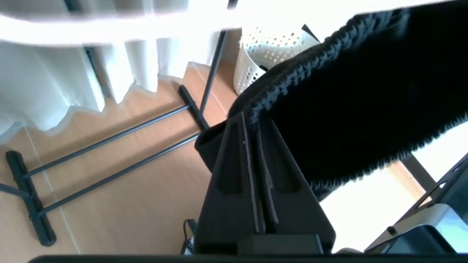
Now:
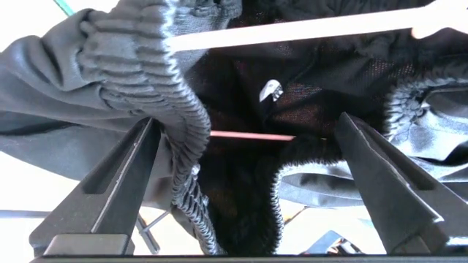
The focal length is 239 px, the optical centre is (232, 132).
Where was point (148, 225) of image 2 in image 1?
[44, 208]
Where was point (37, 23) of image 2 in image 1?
out of view
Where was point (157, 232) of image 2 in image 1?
[56, 218]
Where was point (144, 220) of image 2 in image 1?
[40, 201]
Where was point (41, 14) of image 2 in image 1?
out of view
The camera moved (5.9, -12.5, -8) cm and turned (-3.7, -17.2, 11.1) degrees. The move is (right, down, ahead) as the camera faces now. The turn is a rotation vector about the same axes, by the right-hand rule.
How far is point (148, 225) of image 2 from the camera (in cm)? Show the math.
In image 1: (44, 208)
Lens distortion: small
Without the rotation = (44, 208) rotated by (3.7, 17.2, -11.1) degrees = (155, 204)
Disparity in y = 204 - 225 = -21 px
Pixels from centre = 204 - 132 = 72 px
Depth = (focal length · move down - pixels from centre · move ahead) / disparity = (239 · (-12.5) - 72 · (-8)) / (-21) = (-2987.5 - (-576)) / (-21) = -2411.5 / (-21) = 114.8 cm
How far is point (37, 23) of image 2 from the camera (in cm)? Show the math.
In image 1: out of view, so can't triangulate
Depth ≈ 54.8 cm
